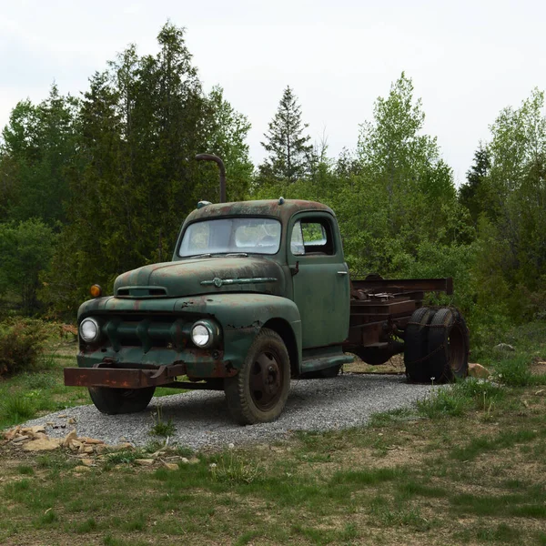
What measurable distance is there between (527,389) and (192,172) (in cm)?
1064

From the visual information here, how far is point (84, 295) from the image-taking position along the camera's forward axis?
63.9 feet

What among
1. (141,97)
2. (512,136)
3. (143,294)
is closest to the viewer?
(143,294)

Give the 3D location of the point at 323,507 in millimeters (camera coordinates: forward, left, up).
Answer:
(5336, -328, -1522)

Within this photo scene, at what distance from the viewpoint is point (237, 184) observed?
2073 cm

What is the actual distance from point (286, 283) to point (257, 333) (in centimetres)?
103

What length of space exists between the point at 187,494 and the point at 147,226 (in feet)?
43.8

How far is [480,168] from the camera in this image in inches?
2140

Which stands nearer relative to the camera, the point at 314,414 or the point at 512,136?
the point at 314,414

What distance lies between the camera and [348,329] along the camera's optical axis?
10242mm

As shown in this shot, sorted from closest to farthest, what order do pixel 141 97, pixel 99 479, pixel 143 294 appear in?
1. pixel 99 479
2. pixel 143 294
3. pixel 141 97

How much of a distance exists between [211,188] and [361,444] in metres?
12.5

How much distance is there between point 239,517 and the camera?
16.9 ft

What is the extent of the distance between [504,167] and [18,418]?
3226 cm

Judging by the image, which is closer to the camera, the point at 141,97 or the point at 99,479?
the point at 99,479

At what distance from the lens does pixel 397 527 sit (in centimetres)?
496

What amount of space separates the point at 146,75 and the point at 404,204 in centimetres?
948

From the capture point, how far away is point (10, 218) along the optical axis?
41750 mm

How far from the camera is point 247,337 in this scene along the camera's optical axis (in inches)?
303

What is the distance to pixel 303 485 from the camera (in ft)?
19.1

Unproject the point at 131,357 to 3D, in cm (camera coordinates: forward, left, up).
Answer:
(800, 138, -82)

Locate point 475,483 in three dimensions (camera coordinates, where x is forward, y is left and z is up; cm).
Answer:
(604, -149, -155)

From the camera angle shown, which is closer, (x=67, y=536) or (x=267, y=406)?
(x=67, y=536)
